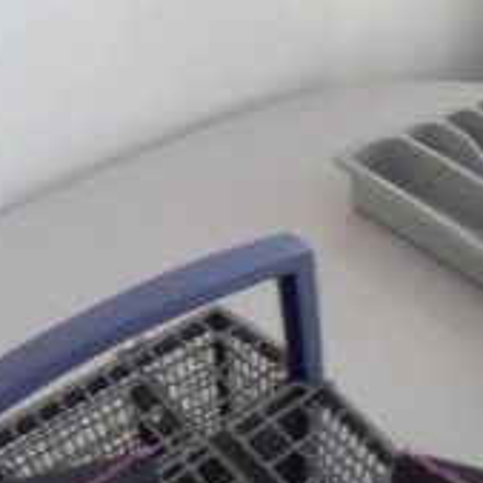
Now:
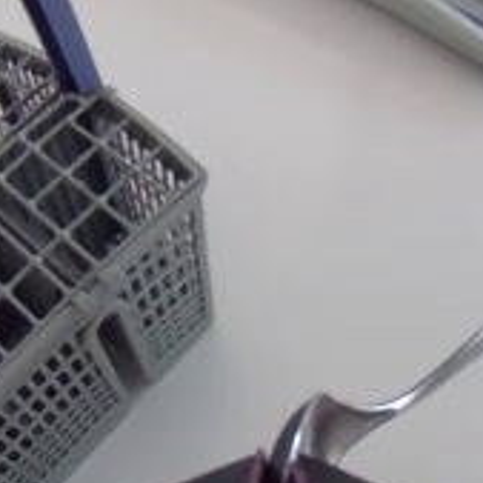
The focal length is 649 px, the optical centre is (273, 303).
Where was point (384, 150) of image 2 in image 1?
out of view
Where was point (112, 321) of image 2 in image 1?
out of view
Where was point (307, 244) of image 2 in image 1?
out of view
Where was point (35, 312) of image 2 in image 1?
out of view
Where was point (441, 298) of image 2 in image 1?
out of view
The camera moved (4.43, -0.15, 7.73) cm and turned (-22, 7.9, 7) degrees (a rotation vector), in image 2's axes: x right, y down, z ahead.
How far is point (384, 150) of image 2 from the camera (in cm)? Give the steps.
In image 1: out of view, so can't triangulate
Estimated depth ≈ 38.1 cm
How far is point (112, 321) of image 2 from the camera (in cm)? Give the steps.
In image 1: out of view, so can't triangulate
Estimated depth ≈ 24.0 cm
